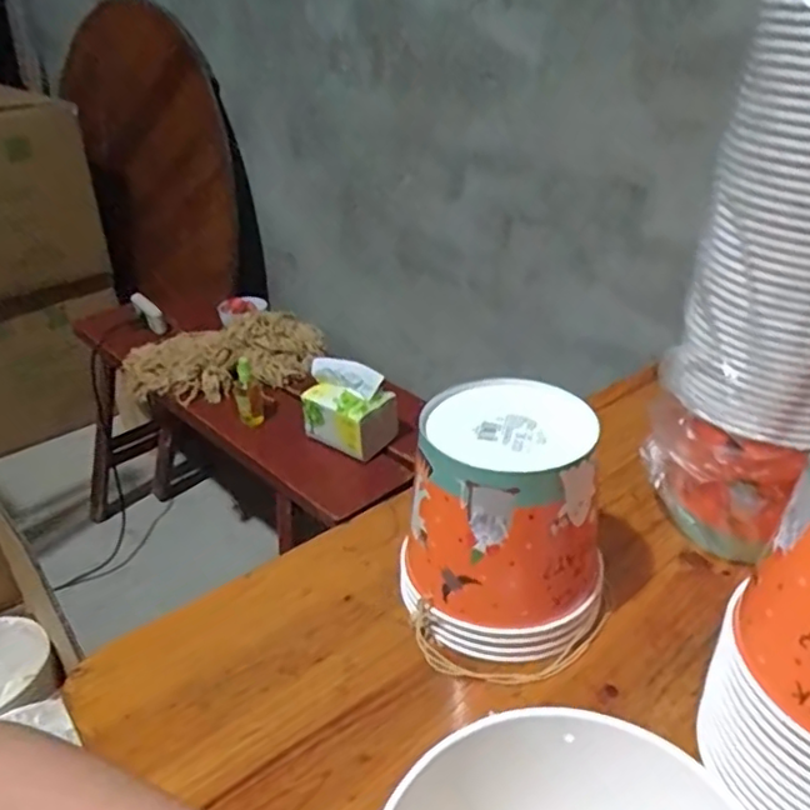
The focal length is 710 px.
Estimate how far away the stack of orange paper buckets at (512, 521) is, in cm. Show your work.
Edge pixels: (500, 378), (500, 662)
True span ≈ 22.2 cm
Span in the image = 662 - 378 = 284 px
Distance from the camera = focal length · true span / span in the image = 710 · 22.2 / 284 = 55.5 cm
